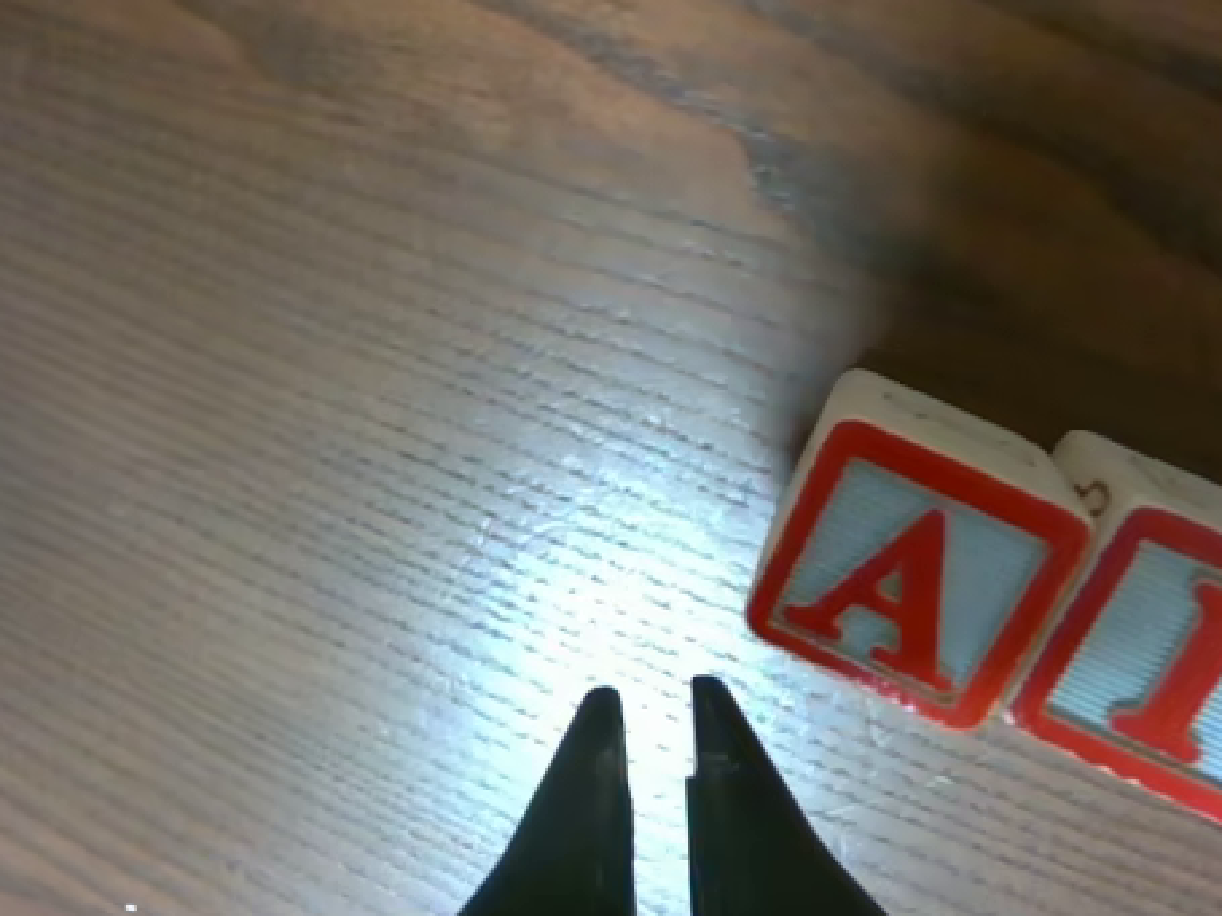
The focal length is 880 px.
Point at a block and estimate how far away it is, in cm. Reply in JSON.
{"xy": [935, 525], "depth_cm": 9.2}
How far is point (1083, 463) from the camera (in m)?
0.11
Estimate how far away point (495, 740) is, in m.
0.15
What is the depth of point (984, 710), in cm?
9.6
